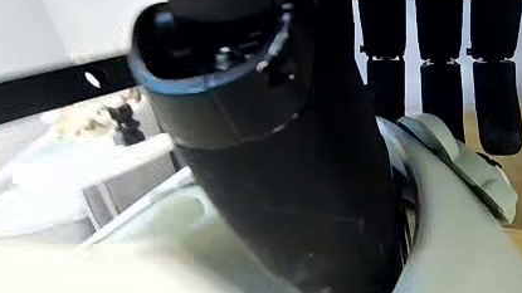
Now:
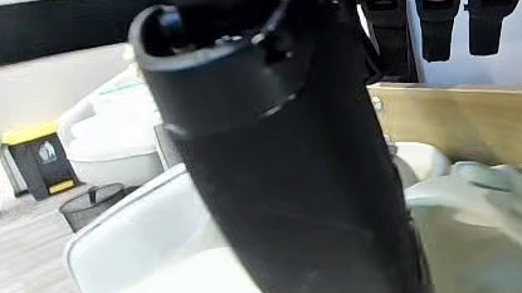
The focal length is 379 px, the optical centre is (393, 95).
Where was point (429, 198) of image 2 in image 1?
hidden
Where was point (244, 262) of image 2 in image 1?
on the gripper
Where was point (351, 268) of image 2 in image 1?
moved
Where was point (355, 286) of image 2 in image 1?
moved
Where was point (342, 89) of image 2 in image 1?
on the gripper
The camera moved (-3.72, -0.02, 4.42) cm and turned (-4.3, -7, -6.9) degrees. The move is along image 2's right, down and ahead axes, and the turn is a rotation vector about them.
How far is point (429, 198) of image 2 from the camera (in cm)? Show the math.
In image 1: hidden, so can't triangulate
Depth ≈ 12.4 cm
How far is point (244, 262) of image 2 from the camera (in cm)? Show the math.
In image 1: it moves with the camera, so can't triangulate
Depth ≈ 7.2 cm
